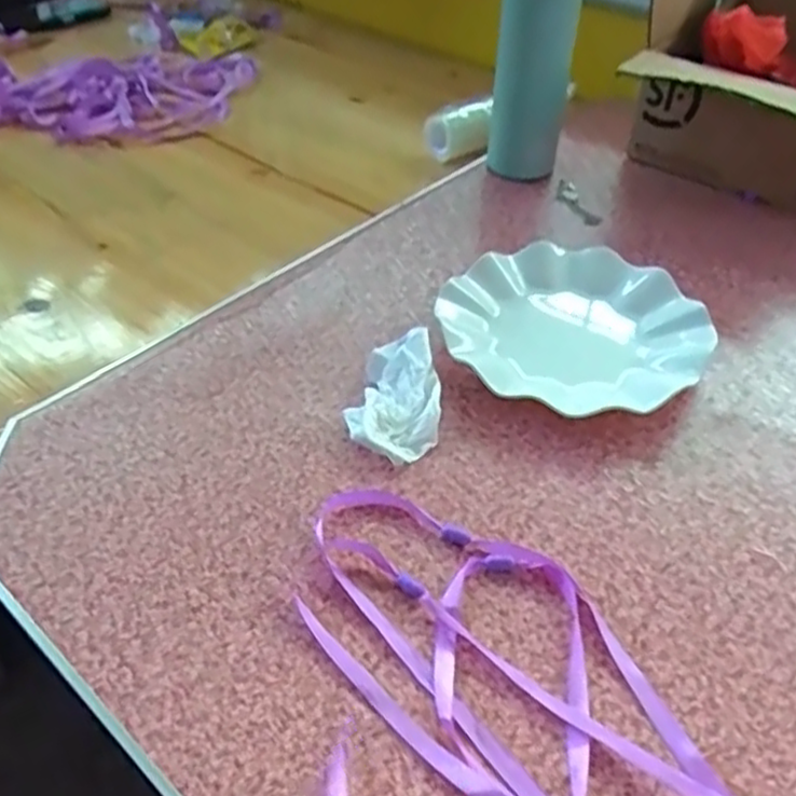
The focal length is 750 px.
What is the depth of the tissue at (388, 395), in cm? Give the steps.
Edge pixels: (409, 329), (409, 463)
True size ≈ 8.8 cm
Size in pixels = 463 - 329 = 134 px
Depth = focal length * true size / size in pixels = 750 * 8.8 / 134 = 49.3 cm
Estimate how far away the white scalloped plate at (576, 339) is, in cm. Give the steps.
Edge pixels: (441, 288), (704, 370)
True size ≈ 20.2 cm
Size in pixels = sqrt((704 - 441)^2 + (370 - 288)^2) = 275 px
Depth = focal length * true size / size in pixels = 750 * 20.2 / 275 = 55.1 cm
